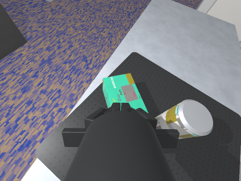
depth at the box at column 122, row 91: 241 millimetres
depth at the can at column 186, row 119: 148 millimetres
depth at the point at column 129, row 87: 248 millimetres
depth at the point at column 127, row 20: 1620 millimetres
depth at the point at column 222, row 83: 386 millimetres
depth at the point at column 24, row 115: 809 millimetres
